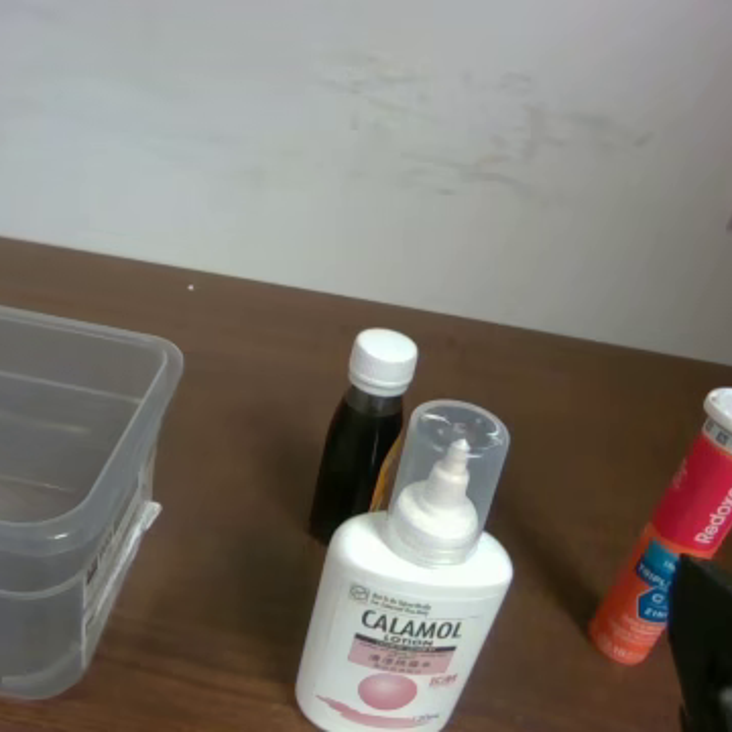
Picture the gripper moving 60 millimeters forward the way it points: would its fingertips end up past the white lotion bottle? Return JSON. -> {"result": false}
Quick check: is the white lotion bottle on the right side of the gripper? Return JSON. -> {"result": true}
